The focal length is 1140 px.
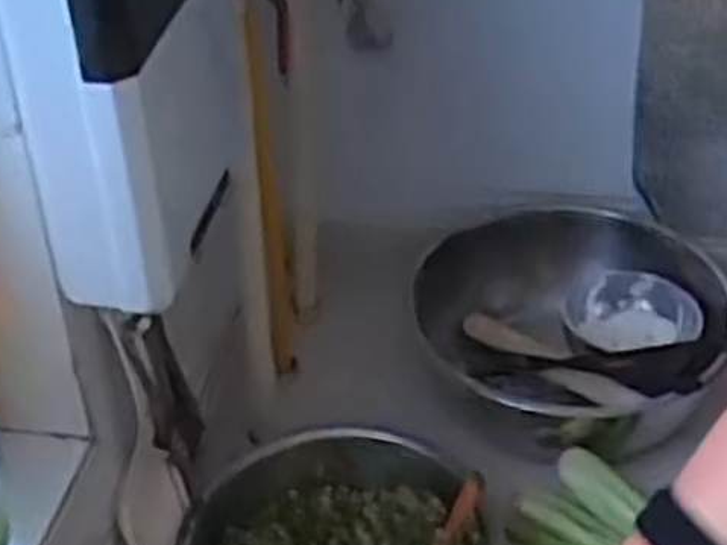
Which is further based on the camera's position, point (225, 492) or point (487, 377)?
point (487, 377)

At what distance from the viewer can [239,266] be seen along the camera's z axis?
90.7 centimetres

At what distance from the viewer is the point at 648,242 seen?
1.072 meters

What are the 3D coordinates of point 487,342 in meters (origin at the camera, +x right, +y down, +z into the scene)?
(0.117, 0.065, 1.075)

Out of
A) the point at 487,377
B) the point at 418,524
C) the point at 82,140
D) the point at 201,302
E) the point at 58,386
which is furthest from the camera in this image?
the point at 487,377

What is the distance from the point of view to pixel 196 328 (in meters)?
0.939

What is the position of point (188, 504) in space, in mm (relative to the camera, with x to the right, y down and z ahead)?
(-120, 159, 803)

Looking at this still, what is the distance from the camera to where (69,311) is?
2.256 feet

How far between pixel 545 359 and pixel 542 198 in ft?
0.580

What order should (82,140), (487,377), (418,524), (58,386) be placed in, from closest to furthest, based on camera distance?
(82,140) < (58,386) < (418,524) < (487,377)

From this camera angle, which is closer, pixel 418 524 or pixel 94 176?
pixel 94 176

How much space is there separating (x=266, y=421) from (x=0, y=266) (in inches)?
13.77

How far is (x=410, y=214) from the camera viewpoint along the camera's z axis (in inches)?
44.90

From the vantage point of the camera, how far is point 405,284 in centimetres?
119.0

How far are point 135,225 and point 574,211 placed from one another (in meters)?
0.570

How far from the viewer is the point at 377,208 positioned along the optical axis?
113.8 cm

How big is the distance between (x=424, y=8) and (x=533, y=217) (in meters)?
0.290

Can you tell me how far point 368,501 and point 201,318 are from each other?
8.02 inches

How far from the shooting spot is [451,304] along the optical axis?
107.2cm

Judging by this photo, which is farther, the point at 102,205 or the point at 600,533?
the point at 600,533

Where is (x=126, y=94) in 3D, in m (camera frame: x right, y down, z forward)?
(-0.118, -0.089, 0.565)

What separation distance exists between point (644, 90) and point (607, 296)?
19.4 cm

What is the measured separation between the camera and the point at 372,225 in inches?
44.77
